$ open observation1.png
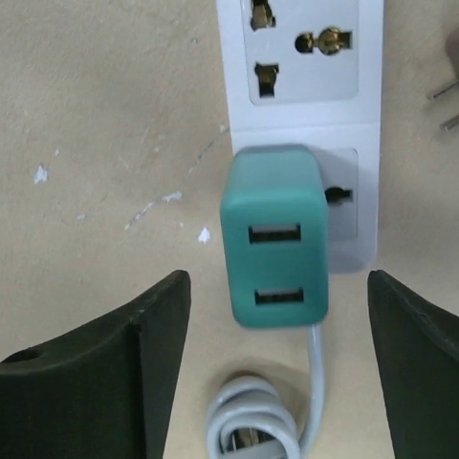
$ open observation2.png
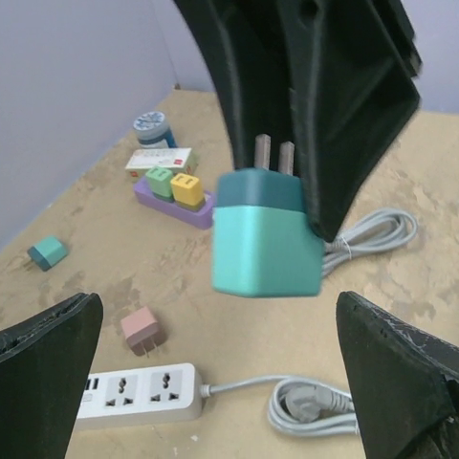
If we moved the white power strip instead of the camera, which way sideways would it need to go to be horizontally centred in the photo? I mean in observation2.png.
right
